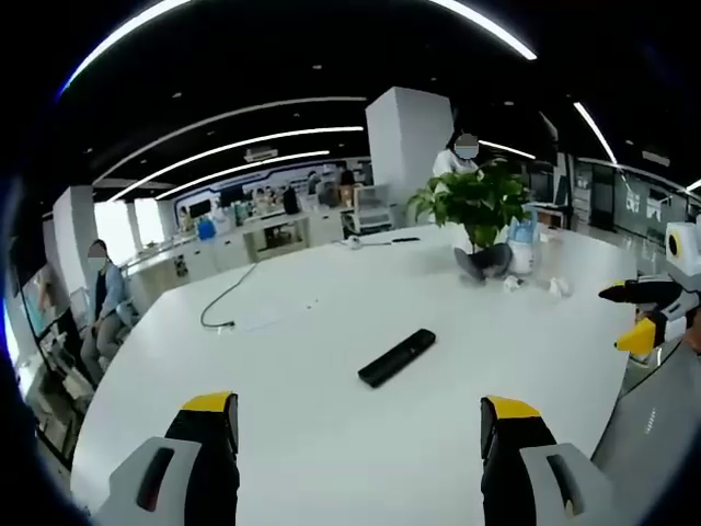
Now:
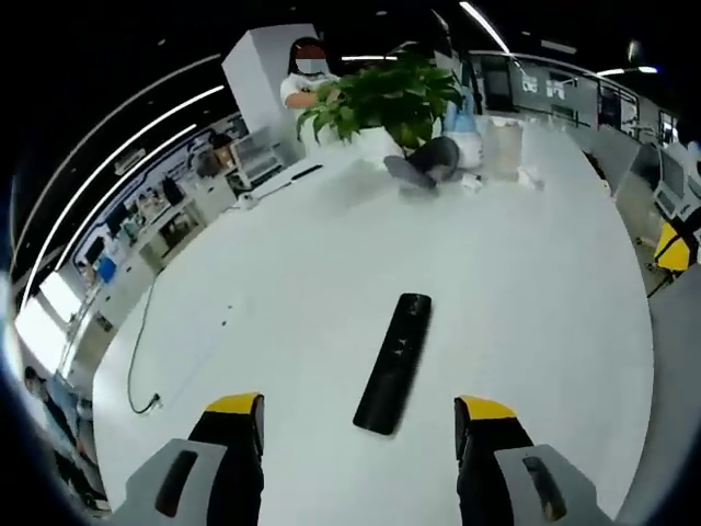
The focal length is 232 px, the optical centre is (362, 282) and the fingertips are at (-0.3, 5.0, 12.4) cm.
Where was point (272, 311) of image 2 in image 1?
[340, 313]
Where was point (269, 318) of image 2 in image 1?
[337, 316]
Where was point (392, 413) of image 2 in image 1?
[382, 378]
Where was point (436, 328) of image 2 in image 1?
[432, 352]
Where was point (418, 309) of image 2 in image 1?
[426, 337]
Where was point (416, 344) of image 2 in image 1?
[416, 354]
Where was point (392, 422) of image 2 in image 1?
[379, 381]
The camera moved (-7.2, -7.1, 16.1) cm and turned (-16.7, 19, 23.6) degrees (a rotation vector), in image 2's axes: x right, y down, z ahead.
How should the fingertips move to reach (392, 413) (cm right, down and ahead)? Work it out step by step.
Same point in image 1: (382, 378)
Lens distortion: too large to triangulate
Depth ≈ 17.6 cm
Right of the camera ≈ 2.6 cm
Down from the camera ≈ 11.3 cm
Offset = (right, down, depth) − fingertips = (2.6, 11.3, 17.6) − (-0.3, 5.0, 12.4) = (2.9, 6.3, 5.2) cm
Is that point where the fingertips would close? no
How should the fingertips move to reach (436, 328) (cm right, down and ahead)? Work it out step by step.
Same point in image 1: (432, 352)
Lens distortion: too large to triangulate
Depth ≈ 23.0 cm
Right of the camera ≈ 7.7 cm
Down from the camera ≈ 4.8 cm
Offset = (right, down, depth) − fingertips = (7.7, 4.8, 23.0) − (-0.3, 5.0, 12.4) = (8.0, -0.2, 10.6) cm
Is that point where the fingertips would close? no
